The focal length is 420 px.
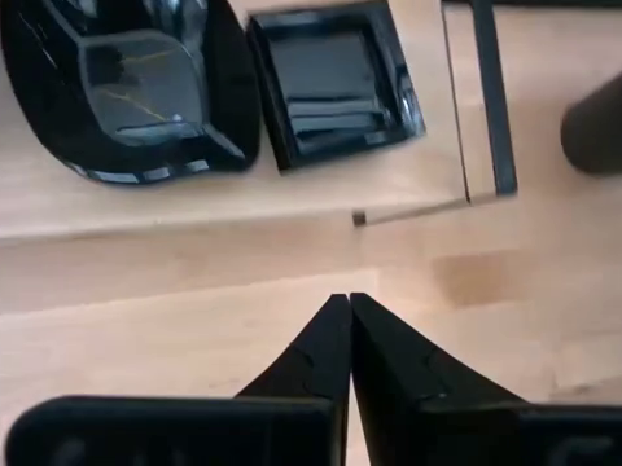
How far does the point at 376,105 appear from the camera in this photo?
0.181m

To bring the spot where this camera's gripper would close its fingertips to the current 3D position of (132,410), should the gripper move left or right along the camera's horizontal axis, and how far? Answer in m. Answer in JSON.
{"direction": "left", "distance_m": 0.021}

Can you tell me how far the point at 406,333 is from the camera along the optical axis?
3.13 inches

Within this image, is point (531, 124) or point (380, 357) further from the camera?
point (531, 124)

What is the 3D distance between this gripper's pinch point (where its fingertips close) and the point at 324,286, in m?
0.248

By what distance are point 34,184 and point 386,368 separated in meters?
0.162

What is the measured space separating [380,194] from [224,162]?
8.1 cm

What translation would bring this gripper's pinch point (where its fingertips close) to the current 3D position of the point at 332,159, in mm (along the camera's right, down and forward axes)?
(3, -52, 72)

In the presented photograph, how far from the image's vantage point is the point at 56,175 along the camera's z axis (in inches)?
6.53

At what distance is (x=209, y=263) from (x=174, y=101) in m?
0.193

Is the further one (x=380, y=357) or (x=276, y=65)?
(x=276, y=65)

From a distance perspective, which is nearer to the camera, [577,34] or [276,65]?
[276,65]

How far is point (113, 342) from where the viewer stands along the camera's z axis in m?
0.305

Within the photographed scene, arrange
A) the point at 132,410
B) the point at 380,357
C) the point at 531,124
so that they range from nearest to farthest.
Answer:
the point at 132,410
the point at 380,357
the point at 531,124

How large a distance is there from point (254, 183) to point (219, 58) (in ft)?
0.180

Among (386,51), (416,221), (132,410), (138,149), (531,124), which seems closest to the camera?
(132,410)

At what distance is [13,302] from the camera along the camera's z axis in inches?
11.30

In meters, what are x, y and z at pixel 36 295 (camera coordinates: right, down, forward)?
(-0.197, 0.045, 0.292)

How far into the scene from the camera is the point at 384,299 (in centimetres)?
37.1

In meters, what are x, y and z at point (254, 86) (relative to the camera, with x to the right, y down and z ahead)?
(-0.022, -0.057, 0.162)

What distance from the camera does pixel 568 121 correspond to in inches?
17.10

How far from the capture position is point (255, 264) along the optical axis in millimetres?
340

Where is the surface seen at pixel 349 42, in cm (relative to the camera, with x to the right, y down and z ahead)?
(1.6, -7.9, 17.5)

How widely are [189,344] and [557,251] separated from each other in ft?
1.200

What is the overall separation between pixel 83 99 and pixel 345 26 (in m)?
0.106

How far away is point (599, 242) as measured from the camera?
445 mm

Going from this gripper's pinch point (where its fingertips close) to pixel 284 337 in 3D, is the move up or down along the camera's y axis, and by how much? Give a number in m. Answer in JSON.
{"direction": "down", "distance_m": 0.065}
